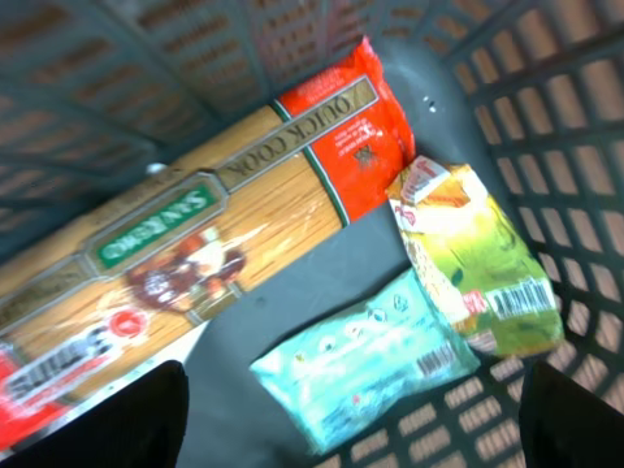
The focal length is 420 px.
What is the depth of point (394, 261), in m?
0.29
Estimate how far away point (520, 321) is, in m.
0.26
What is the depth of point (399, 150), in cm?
26.1
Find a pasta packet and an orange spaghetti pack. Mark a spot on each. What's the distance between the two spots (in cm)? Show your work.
Pasta packet: pixel (482, 278), depth: about 25.8 cm
Orange spaghetti pack: pixel (50, 336), depth: about 21.0 cm
Difference in the image plane: about 23.3 cm
Depth difference = 25.8 - 21.0 = 4.8 cm
Straight-line distance = sqrt(difference in the image plane^2 + depth difference^2) = sqrt(23.3^2 + 4.8^2) = 23.8 cm
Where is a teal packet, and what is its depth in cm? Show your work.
Location: (376, 355)
Edge pixels: (285, 409), (444, 319)
Apparent size = sqrt((444 - 285)^2 + (409 - 319)^2) = 183 px
Physical size: about 12.1 cm
Distance = focal length * physical size / apparent size = 420 * 12.1 / 183 = 27.8 cm
